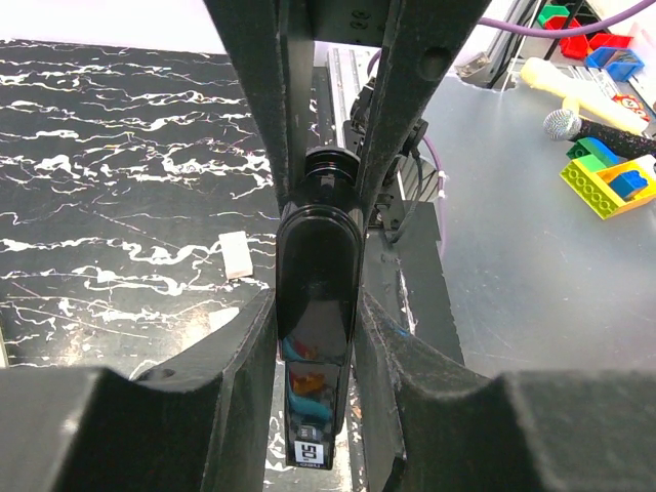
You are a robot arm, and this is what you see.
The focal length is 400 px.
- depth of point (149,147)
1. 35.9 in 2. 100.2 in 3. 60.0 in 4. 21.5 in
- 4
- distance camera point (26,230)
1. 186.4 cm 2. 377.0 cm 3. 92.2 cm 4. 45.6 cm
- 4
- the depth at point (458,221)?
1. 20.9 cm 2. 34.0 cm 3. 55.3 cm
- 3
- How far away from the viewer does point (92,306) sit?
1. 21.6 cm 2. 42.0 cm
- 2
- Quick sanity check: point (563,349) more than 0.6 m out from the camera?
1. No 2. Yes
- 1
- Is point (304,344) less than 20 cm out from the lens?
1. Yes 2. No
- 1
